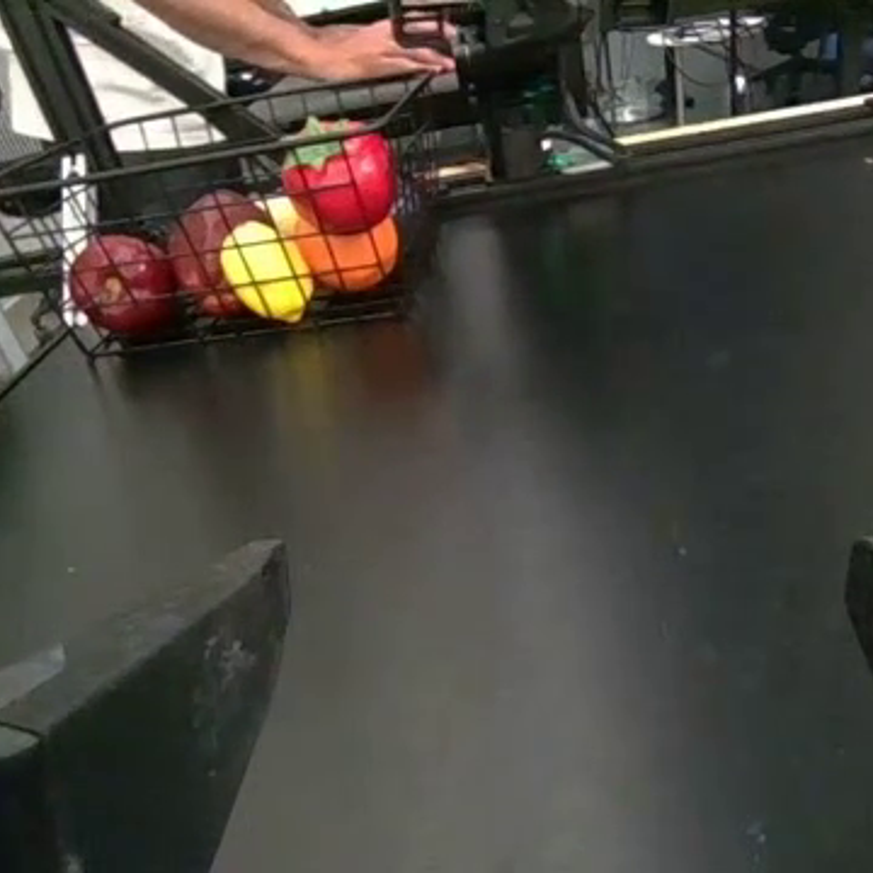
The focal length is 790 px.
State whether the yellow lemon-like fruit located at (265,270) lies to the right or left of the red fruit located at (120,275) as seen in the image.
right
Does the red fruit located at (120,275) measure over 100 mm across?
no
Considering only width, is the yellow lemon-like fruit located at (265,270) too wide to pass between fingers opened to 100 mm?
no
